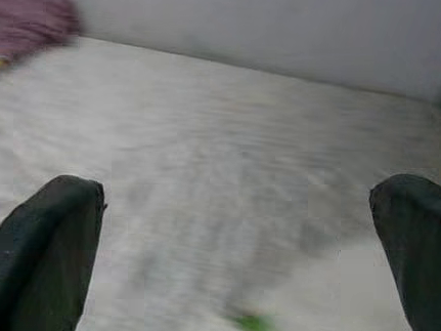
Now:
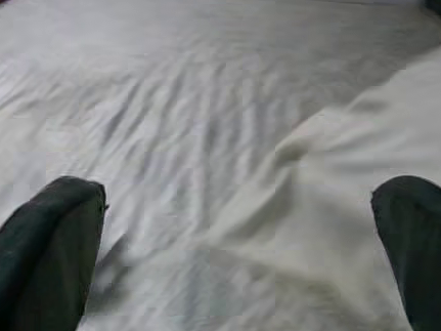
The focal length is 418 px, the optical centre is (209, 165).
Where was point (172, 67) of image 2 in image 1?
[143, 169]
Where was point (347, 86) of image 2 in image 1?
[320, 214]
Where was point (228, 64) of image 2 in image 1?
[203, 169]
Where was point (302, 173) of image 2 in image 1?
out of view
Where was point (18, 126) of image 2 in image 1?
out of view
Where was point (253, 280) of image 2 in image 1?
out of view
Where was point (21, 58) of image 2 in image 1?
[0, 142]
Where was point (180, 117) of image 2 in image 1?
[122, 242]
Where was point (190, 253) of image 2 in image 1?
out of view
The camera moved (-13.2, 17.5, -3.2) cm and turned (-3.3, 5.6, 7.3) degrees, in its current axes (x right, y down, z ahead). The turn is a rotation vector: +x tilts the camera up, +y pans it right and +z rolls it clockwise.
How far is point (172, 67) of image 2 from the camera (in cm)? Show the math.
Same point in image 1: (143, 169)
Lens distortion: small
Corrected for the turn = (143, 169) rotated by (3.3, -5.6, -7.3) degrees = (100, 156)
Shift in y = 156 − 67 = 89 px
Pixels from centre = 156 − 165 = -9 px
Depth = (focal length × move down − pixels from centre × move ahead) ÷ shift = (418 × 17.5 − (-9) × (-3.2)) ÷ 89 = (7315 − 28.8) ÷ 89 = 7286.2 ÷ 89 = 81.9 cm
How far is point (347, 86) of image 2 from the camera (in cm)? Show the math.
Same point in image 1: (320, 214)
Lens distortion: small
Corrected for the turn = (320, 214) rotated by (3.3, -5.6, -7.3) degrees = (281, 177)
Shift in y = 177 − 86 = 91 px
Pixels from centre = 177 − 165 = 12 px
Depth = (focal length × move down − pixels from centre × move ahead) ÷ shift = (418 × 17.5 − 12 × (-3.2)) ÷ 91 = (7315 − (-38.4)) ÷ 91 = 7353.4 ÷ 91 = 80.8 cm
